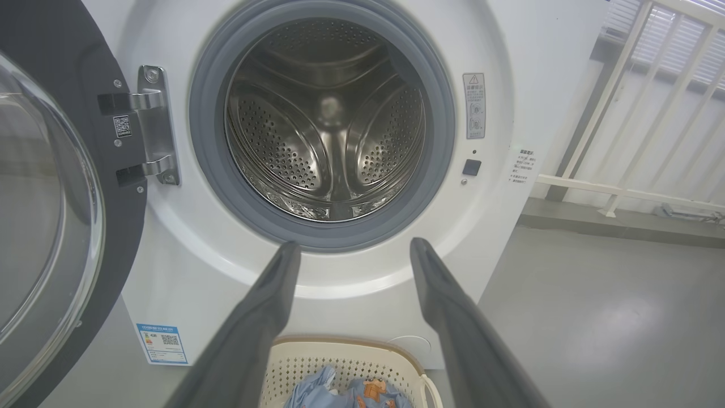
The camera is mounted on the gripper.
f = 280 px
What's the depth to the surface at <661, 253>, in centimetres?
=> 136.0 cm
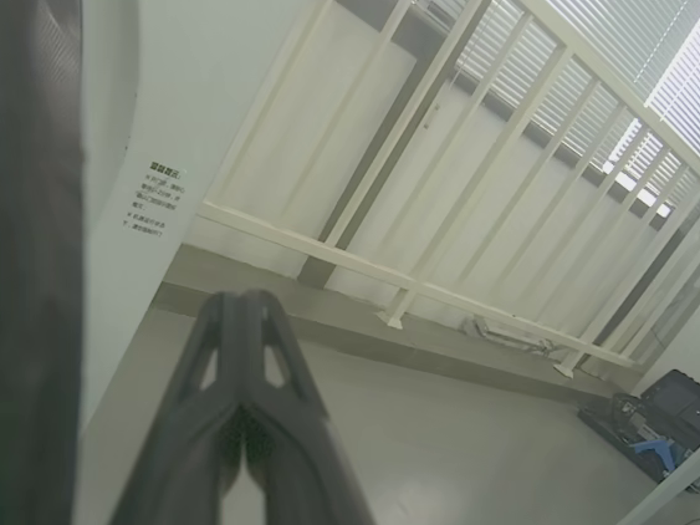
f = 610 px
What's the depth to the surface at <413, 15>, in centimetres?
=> 155.6 cm
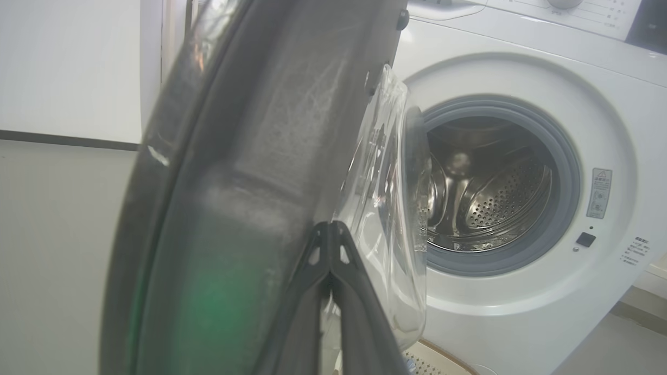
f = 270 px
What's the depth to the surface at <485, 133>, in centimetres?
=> 44.8 cm
